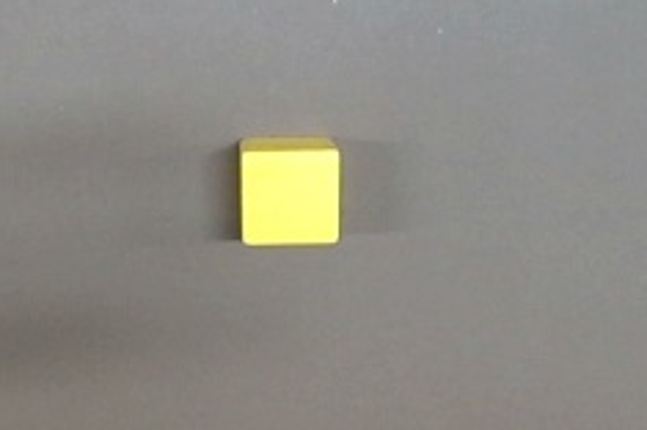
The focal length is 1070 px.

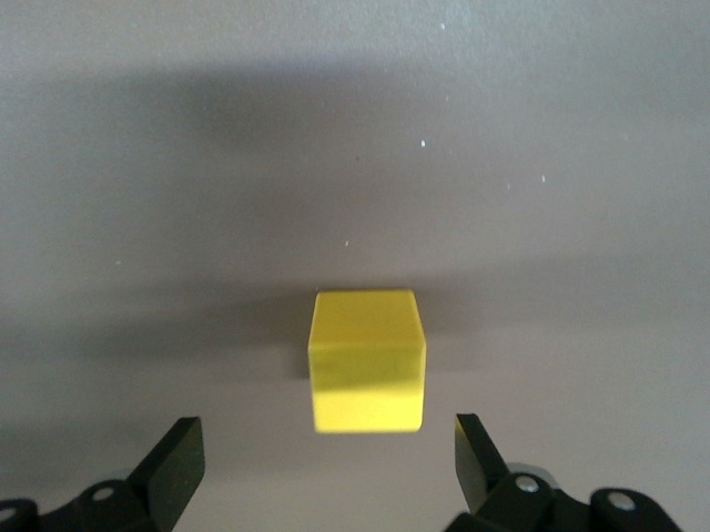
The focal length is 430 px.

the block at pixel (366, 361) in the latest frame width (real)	5 cm
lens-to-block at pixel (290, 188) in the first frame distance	55 cm
